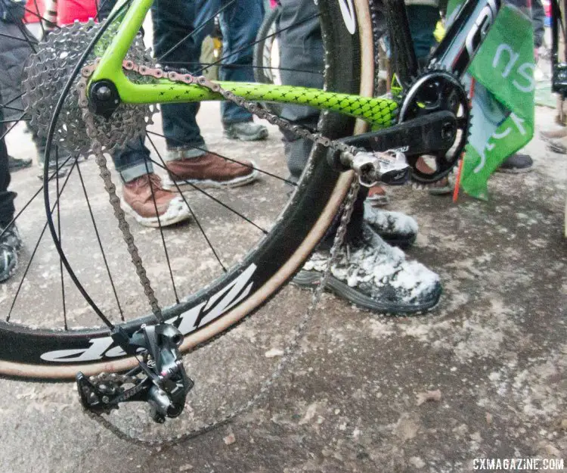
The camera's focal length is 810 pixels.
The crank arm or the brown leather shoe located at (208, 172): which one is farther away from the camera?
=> The brown leather shoe.
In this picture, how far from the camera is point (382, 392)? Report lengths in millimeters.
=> 1175 millimetres.
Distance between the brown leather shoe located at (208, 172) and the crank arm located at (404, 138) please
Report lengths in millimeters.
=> 827 millimetres.
